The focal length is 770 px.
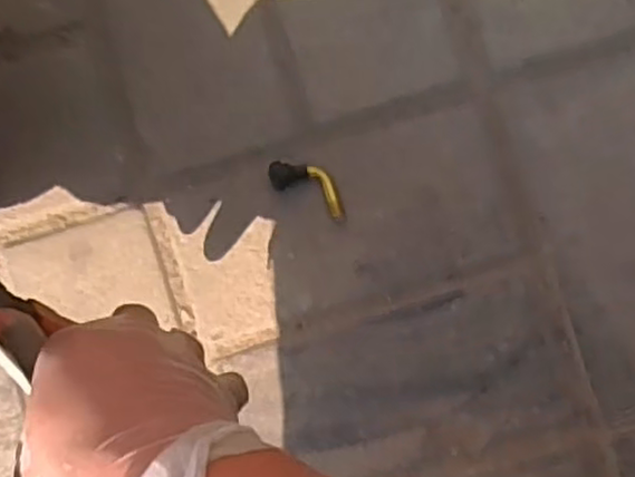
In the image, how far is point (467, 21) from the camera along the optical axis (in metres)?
0.429

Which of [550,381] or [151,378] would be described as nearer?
[151,378]

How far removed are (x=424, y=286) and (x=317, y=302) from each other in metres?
0.061

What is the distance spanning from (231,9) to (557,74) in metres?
0.186

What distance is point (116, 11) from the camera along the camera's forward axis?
44.7 centimetres

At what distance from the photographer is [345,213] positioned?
0.433 meters

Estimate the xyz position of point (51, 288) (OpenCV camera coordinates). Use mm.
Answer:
(-152, 28, 439)

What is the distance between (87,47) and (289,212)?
152 mm

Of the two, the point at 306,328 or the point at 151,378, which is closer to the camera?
the point at 151,378

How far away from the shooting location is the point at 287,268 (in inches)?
17.15

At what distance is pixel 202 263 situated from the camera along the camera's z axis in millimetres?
438

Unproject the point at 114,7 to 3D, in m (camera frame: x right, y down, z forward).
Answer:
(-0.118, -0.134, 0.448)

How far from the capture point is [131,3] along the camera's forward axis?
0.447 metres

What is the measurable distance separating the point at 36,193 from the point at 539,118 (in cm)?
28.7

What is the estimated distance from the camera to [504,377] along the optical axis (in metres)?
0.428

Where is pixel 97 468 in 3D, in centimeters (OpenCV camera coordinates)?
(-6.9, 7.3, 24.0)

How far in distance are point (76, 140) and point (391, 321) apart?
8.15 inches

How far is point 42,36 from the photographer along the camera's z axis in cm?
44.6

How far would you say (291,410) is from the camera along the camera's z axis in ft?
1.413

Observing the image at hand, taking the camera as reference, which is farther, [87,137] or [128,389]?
[87,137]

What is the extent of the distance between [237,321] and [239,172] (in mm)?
85
